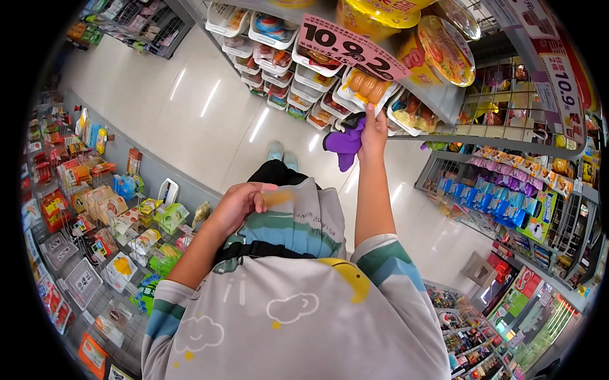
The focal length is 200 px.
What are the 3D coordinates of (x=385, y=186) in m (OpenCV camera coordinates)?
(0.145, -0.009, 0.411)

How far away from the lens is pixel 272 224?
0.357m

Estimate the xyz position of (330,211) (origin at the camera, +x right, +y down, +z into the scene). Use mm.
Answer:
(27, 49, 464)

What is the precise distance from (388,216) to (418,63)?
0.318 meters

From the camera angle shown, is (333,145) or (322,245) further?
(333,145)

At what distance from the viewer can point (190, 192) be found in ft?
3.826

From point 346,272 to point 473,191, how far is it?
3.591 ft

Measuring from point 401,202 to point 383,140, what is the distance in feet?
4.913

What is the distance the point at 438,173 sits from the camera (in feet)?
4.636

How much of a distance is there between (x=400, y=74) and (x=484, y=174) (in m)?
1.120

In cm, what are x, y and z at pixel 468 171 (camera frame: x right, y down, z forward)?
(112.0, -14.6, 114.2)

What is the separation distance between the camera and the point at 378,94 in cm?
39.7

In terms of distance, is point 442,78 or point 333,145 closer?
point 442,78

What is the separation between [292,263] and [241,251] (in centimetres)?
9.9

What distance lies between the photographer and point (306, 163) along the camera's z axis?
54.34 inches

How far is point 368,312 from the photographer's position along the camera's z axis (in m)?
0.216

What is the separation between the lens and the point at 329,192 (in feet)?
1.765

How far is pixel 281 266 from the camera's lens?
26.9 cm

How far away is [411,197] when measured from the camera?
5.384ft

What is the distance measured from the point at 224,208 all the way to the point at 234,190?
0.040 meters
